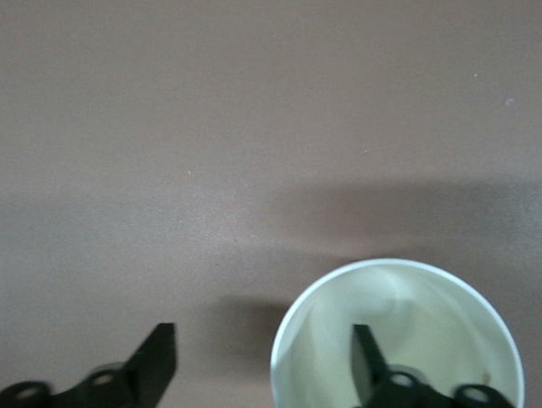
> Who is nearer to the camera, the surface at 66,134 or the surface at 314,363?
The surface at 314,363
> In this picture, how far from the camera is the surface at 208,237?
0.209 metres
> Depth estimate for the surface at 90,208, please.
0.220 metres
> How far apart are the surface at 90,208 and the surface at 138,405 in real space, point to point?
0.136 metres
